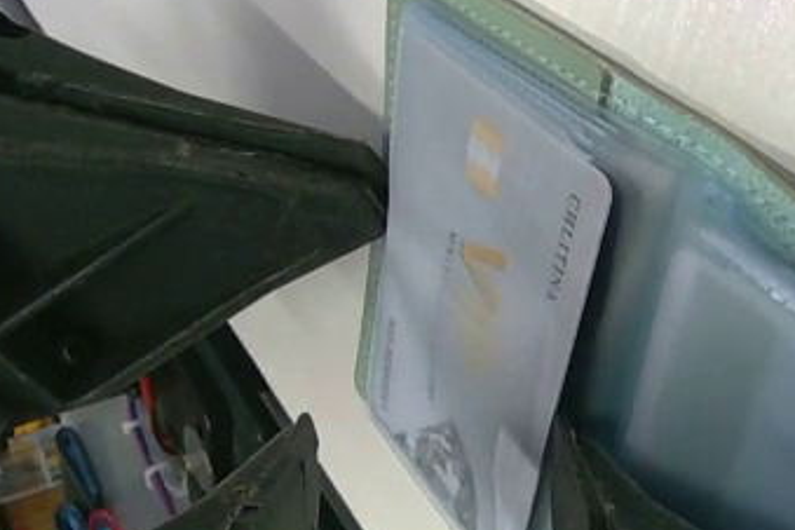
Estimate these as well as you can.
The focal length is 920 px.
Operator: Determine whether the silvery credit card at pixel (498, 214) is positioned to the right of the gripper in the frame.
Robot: Yes
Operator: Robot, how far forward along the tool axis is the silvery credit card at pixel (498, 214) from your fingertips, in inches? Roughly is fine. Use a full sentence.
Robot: The fingertips would come level with the silvery credit card at pixel (498, 214) after a forward move of 1 in.
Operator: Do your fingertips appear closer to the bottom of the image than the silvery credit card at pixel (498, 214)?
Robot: Yes.
